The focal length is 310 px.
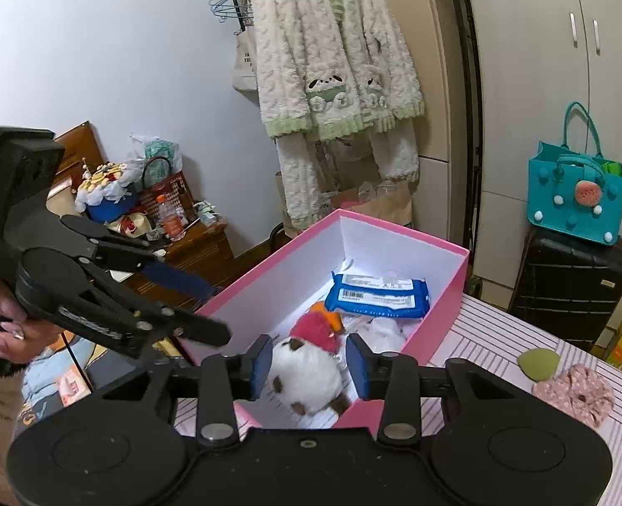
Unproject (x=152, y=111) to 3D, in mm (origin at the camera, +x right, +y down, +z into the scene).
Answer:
(-644, -591, 1056)

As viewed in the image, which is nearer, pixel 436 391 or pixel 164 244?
pixel 436 391

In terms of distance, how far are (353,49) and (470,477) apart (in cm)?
101.6

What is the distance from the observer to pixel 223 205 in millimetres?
1438

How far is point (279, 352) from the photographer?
297 millimetres

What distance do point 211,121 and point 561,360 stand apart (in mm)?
1419

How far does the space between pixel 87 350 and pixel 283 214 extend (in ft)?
3.502

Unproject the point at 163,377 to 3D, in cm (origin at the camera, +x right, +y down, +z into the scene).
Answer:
(-4.2, 3.5, 7.6)

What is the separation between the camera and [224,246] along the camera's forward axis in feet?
3.636

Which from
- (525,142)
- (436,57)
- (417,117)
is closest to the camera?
(525,142)

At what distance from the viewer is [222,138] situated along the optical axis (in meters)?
1.305

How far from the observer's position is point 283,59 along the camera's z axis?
708 mm

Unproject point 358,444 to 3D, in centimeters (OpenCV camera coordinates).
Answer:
(0.9, 3.6, 5.0)

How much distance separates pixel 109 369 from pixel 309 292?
0.657m

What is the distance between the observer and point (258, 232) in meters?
1.625

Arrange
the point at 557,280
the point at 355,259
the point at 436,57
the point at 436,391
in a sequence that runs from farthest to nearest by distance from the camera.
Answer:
the point at 436,57 → the point at 557,280 → the point at 355,259 → the point at 436,391

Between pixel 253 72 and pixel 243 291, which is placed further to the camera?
pixel 253 72

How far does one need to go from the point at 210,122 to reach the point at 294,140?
0.585m

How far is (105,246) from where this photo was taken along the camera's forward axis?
188 millimetres

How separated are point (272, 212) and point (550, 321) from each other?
137.0cm

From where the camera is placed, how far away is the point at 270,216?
1630mm

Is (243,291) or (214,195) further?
(214,195)

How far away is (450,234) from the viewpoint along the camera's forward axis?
1260 millimetres
